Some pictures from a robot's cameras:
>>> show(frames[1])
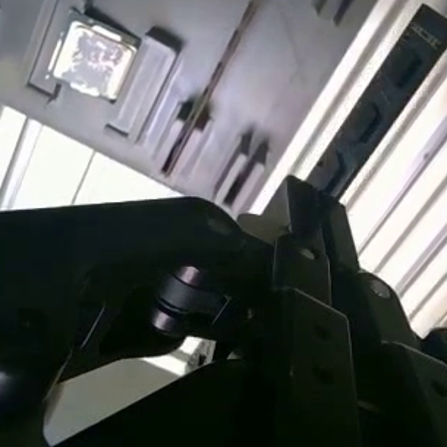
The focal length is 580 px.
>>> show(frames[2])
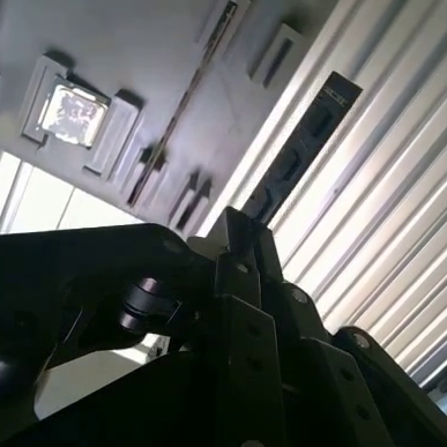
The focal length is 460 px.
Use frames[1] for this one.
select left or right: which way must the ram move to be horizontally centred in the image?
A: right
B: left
B
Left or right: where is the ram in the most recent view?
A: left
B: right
B
